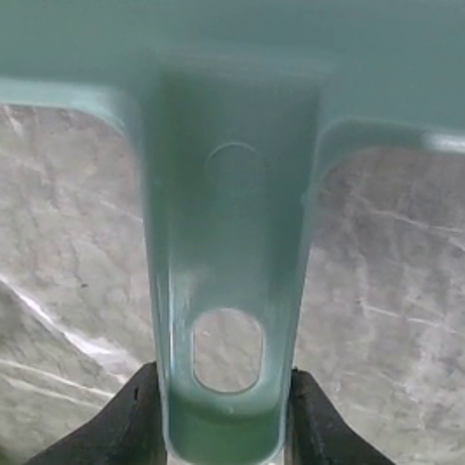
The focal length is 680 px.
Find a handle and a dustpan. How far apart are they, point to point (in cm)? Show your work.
Handle: at (230, 175), depth ≈ 10.9 cm
Dustpan: at (256, 28), depth ≈ 10.7 cm
Difference in the image plane ≈ 2.3 cm
Depth difference = 10.9 − 10.7 = 0.2 cm
Distance = √(difference in the image plane² + depth difference²) = √(2.3² + 0.2²) = 2.3 cm
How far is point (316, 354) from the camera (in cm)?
19.6
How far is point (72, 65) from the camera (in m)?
0.10
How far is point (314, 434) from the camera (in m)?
0.10
